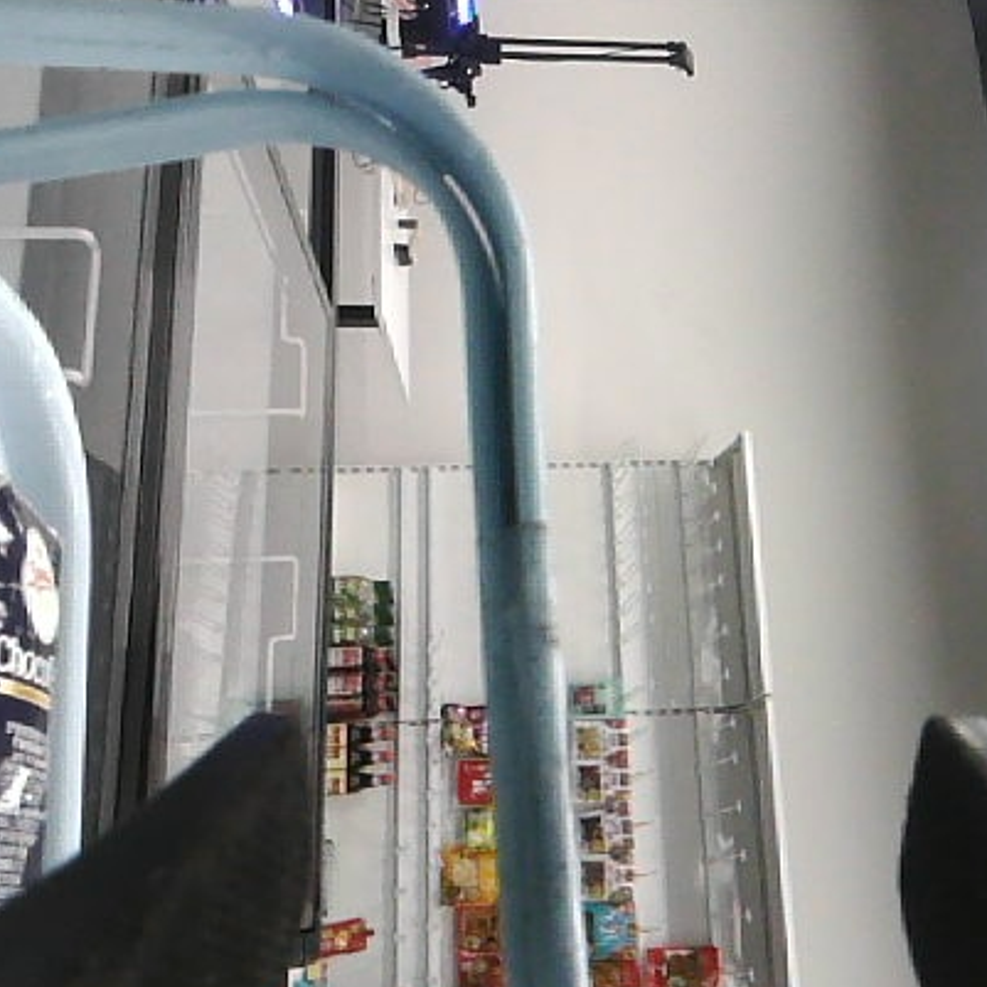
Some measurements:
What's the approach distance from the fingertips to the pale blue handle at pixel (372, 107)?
about 70 mm
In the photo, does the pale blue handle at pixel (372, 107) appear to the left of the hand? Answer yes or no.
yes
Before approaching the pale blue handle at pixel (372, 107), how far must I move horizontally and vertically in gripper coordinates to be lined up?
33 mm to the left, then 60 mm up
